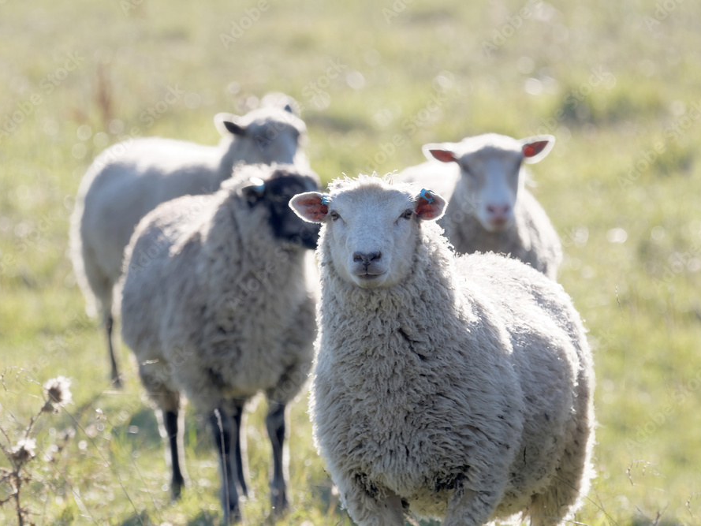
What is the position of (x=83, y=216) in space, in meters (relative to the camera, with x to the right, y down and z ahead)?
(-2.40, -0.42, 15.45)

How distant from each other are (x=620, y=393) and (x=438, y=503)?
772 cm

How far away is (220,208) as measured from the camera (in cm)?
1037

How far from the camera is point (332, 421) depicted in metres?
6.64

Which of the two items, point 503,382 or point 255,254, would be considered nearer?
point 503,382

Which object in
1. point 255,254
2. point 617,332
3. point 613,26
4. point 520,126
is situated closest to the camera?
point 255,254

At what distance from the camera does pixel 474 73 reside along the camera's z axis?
96.5 feet

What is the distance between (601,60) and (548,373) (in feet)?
73.3

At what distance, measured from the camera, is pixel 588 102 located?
25.0m

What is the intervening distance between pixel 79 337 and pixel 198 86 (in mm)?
12836

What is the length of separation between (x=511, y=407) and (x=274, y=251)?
3.77 m

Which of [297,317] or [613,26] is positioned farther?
[613,26]

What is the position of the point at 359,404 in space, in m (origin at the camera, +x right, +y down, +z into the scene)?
(0.04, 0.54, 6.54)

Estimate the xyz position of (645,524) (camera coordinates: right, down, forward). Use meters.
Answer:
(1.52, 1.34, 8.85)

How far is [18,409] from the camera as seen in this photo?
1099 centimetres

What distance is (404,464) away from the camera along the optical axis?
6317 mm

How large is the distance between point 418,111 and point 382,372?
1793 centimetres

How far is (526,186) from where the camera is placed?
70.0 ft

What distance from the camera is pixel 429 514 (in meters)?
7.15

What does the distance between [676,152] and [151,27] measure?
17.2 metres

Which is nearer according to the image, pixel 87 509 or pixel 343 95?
pixel 87 509

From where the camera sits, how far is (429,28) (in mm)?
36254

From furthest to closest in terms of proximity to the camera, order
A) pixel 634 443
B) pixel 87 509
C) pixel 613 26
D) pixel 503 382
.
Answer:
pixel 613 26 → pixel 634 443 → pixel 87 509 → pixel 503 382
